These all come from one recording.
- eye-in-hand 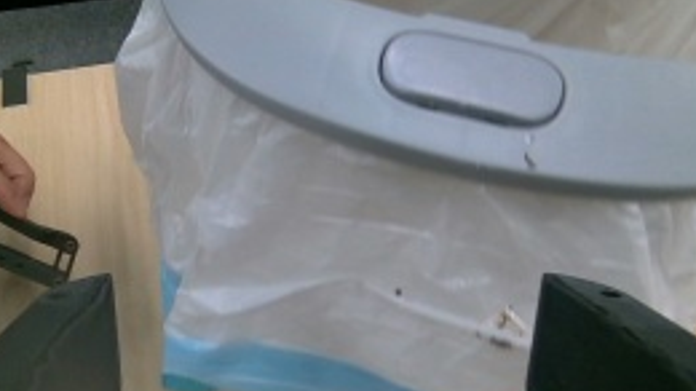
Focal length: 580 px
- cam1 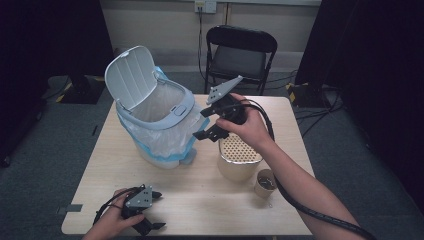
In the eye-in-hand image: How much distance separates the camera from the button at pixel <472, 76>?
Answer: roughly 0.132 m
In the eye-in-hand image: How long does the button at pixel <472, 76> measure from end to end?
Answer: roughly 0.040 m
